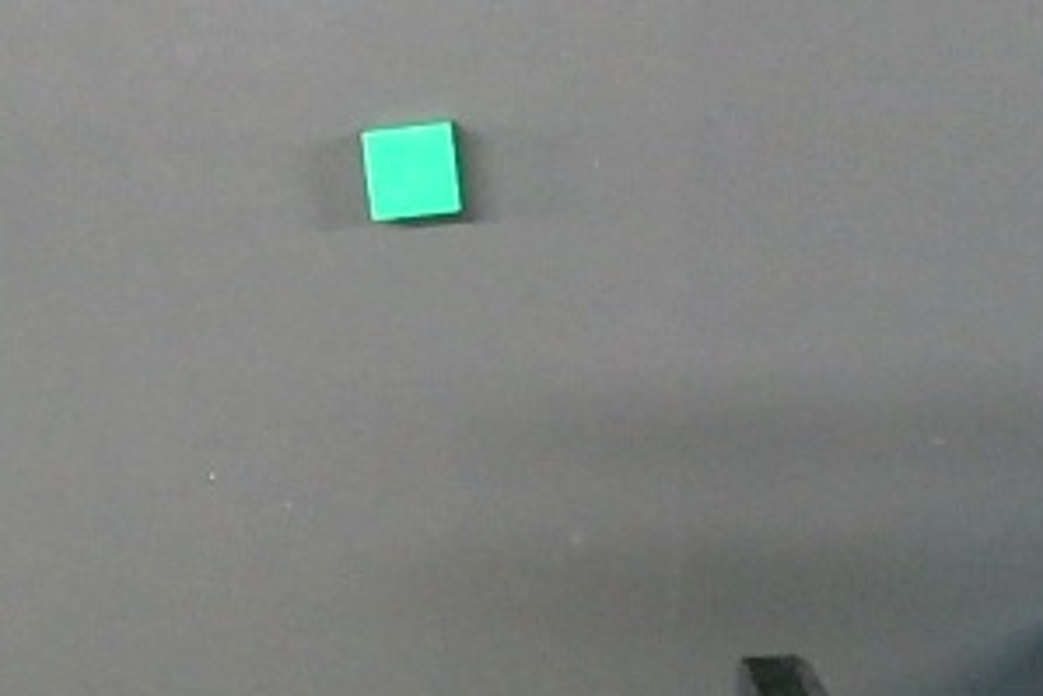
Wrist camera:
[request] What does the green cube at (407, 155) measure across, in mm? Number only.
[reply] 38
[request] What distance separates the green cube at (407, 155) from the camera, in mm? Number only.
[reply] 541
